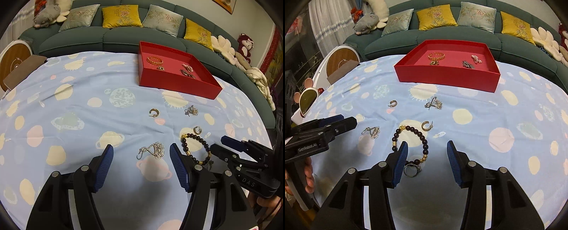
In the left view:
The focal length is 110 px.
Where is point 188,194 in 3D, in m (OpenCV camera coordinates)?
(0.069, 0.113, 0.124)

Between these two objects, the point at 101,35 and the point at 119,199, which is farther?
the point at 101,35

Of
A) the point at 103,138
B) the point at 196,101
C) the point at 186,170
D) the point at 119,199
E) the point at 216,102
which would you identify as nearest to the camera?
the point at 186,170

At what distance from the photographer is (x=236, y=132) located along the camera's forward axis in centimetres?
22.3

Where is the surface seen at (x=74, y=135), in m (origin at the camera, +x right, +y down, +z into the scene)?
(-0.103, 0.026, 0.144)

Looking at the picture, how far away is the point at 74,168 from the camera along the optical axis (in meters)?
0.113

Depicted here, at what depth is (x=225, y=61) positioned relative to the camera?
0.937 meters

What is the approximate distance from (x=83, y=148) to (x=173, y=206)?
152 mm

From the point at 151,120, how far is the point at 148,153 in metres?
0.062

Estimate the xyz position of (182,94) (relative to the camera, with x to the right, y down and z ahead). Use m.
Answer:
(0.100, -0.063, 0.259)

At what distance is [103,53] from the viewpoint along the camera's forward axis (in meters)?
0.321

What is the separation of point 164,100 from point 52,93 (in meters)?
0.251

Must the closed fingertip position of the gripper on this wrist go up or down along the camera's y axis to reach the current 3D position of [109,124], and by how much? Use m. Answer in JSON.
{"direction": "up", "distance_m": 0.025}

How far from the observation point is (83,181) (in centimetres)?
5.9

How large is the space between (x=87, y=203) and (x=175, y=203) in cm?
12.7

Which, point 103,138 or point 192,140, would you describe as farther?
point 192,140

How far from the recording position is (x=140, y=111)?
199mm

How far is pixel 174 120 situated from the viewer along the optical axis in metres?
0.202

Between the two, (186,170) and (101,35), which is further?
(101,35)

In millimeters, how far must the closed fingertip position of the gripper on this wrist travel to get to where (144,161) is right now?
31

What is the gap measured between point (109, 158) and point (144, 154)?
0.202 feet

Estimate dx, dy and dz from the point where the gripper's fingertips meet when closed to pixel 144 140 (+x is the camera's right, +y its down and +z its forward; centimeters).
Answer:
(0.3, -0.1, 3.6)

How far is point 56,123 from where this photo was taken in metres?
0.147

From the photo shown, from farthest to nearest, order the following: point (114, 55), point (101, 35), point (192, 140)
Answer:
point (101, 35)
point (114, 55)
point (192, 140)

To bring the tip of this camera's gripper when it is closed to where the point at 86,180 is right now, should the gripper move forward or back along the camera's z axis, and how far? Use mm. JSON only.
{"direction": "back", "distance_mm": 68}

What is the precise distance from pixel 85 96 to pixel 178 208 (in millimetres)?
252

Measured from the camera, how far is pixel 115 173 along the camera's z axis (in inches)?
5.08
